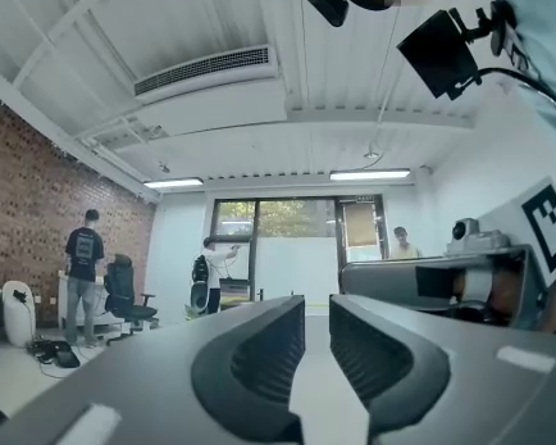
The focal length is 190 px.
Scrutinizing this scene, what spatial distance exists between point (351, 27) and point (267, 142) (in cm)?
184.5

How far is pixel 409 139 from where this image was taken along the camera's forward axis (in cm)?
216.3

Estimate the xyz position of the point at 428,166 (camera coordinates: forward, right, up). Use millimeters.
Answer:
(2711, 2676, 1004)

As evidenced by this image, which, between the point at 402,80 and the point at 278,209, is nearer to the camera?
the point at 402,80

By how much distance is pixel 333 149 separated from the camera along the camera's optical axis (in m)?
2.69

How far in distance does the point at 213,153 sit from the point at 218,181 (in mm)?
929

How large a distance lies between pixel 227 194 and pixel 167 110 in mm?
2471

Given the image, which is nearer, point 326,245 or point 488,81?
point 488,81

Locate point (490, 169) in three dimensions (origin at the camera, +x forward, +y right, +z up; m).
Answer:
(1.397, 2.499, 0.595)

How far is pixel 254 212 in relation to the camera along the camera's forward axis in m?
3.98

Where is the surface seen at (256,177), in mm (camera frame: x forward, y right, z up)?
(3715, -420, 854)

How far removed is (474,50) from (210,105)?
2587 mm

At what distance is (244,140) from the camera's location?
8.744ft

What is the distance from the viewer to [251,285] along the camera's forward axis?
3608 millimetres

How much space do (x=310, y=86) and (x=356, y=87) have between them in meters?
0.48

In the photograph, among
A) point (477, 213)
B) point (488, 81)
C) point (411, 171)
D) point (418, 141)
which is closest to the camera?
point (488, 81)

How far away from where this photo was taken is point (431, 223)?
2.61m

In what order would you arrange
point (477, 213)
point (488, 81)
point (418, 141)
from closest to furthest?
point (488, 81) < point (477, 213) < point (418, 141)

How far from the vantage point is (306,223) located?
3718 mm

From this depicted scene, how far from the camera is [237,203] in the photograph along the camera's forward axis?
4.15 metres

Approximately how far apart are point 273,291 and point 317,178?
2224 millimetres

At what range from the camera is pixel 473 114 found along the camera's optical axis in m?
1.45

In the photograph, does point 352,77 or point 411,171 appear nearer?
point 352,77
